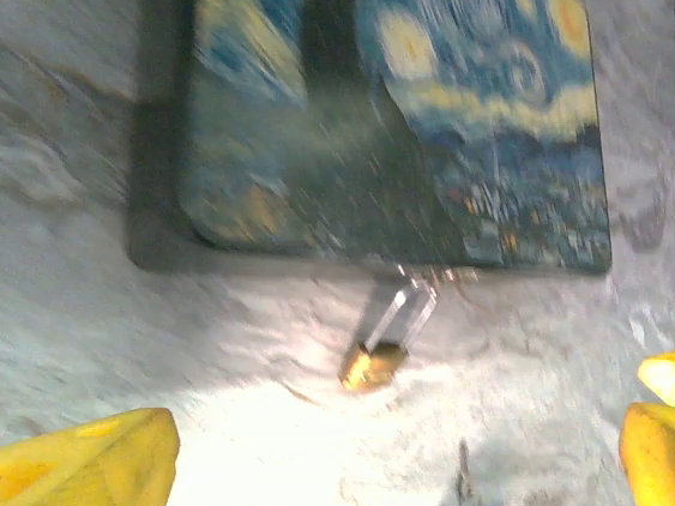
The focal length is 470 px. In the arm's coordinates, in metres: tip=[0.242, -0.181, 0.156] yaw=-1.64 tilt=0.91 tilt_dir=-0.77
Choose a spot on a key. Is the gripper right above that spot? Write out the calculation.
Key: at (466, 483)
Spot straight below the gripper: (184, 388)
Error right in the picture ≈ 0.178 m
Error up in the picture ≈ -0.066 m
Picture right, in the arm's axes = (cos(yaw), sin(yaw)) = (cos(-1.64), sin(-1.64)) = (-0.069, -0.998)
Picture up, in the arm's axes = (-sin(yaw), cos(yaw)) = (0.998, -0.069)
Move = error right · picture right + error up · picture up = 0.178 · (-0.069, -0.998) + (-0.066) · (0.998, -0.069) = (-0.078, -0.173) m
Target = tip + move = (0.242, -0.181) + (-0.078, -0.173) = (0.164, -0.354) m
Distance to move = √((-0.078)² + (-0.173)²) = 0.190 m
Lined up (within 0.02 m)? 0.190 ≥ 0.02, so no
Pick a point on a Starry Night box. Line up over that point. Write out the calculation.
Starry Night box: at (396, 110)
Spot straight below the gripper: (184, 388)
Error right in the picture ≈ 0.045 m
Error up in the picture ≈ 0.108 m
Picture right, in the arm's axes = (cos(yaw), sin(yaw)) = (cos(-1.64), sin(-1.64)) = (-0.069, -0.998)
Picture up, in the arm's axes = (-sin(yaw), cos(yaw)) = (0.998, -0.069)
Move = error right · picture right + error up · picture up = 0.045 · (-0.069, -0.998) + 0.108 · (0.998, -0.069) = (0.105, -0.052) m
Target = tip + move = (0.242, -0.181) + (0.105, -0.052) = (0.347, -0.233) m
Distance to move = √(0.105² + (-0.052)²) = 0.117 m
Lined up before moving (within 0.02 m)? 0.117 ≥ 0.02, so no
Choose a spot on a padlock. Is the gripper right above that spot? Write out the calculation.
Padlock: at (374, 363)
Spot straight below the gripper: (184, 388)
Error right in the picture ≈ 0.084 m
Error up in the picture ≈ 0.011 m
Picture right, in the arm's axes = (cos(yaw), sin(yaw)) = (cos(-1.64), sin(-1.64)) = (-0.069, -0.998)
Picture up, in the arm's axes = (-sin(yaw), cos(yaw)) = (0.998, -0.069)
Move = error right · picture right + error up · picture up = 0.084 · (-0.069, -0.998) + 0.011 · (0.998, -0.069) = (0.005, -0.085) m
Target = tip + move = (0.242, -0.181) + (0.005, -0.085) = (0.247, -0.266) m
Distance to move = √(0.005² + (-0.085)²) = 0.085 m
Lined up (within 0.02 m)? 0.085 ≥ 0.02, so no
